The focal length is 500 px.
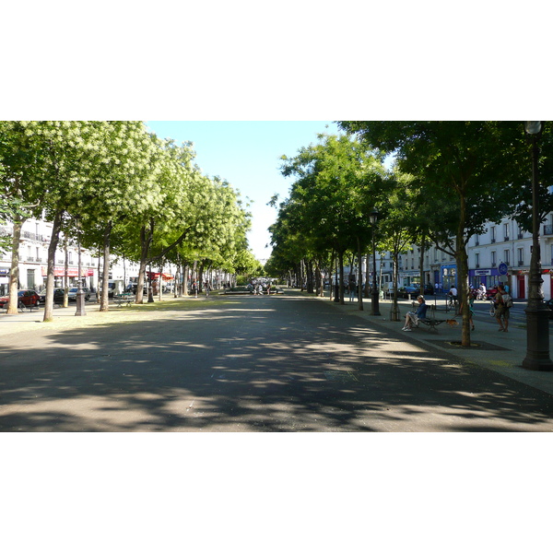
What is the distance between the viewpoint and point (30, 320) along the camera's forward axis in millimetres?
22688

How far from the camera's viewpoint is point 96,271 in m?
73.7

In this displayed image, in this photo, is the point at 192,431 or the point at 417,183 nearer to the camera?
the point at 192,431

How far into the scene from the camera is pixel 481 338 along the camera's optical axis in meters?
14.7

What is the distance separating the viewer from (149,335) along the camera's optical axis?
50.5 feet

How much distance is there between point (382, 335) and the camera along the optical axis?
50.1 feet

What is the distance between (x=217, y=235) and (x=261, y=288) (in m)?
25.6

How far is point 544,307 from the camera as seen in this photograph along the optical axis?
9805 millimetres

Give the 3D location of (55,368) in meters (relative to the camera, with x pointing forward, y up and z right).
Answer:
(9.46, -1.73, -4.17)

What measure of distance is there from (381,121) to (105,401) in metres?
8.80

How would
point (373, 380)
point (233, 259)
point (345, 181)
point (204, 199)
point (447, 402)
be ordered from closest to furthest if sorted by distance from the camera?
1. point (447, 402)
2. point (373, 380)
3. point (345, 181)
4. point (204, 199)
5. point (233, 259)

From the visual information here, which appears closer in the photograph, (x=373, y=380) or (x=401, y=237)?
(x=373, y=380)

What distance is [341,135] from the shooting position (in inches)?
1294

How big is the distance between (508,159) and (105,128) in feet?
50.5

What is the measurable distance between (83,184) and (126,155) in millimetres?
2644

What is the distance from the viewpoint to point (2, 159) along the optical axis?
1527cm

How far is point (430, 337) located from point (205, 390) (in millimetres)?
9328

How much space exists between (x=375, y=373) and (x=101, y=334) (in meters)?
10.4

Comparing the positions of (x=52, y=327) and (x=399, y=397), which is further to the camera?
(x=52, y=327)

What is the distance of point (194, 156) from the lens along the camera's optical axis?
111 feet

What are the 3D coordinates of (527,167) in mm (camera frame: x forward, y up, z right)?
(13375, 2914, 6701)

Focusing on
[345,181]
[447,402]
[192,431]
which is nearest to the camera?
[192,431]

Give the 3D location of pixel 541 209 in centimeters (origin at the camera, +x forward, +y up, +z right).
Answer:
(1684, 225, 890)
